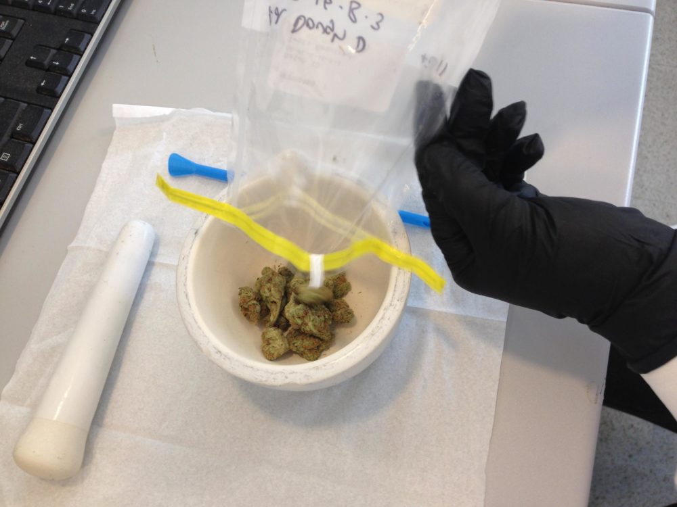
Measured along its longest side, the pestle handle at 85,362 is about 15.8cm.
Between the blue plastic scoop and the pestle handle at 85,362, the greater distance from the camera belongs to the blue plastic scoop.
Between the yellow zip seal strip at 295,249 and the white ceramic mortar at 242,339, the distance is 6.9cm.
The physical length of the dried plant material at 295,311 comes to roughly 6.4cm.
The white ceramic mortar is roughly 12.1cm across.
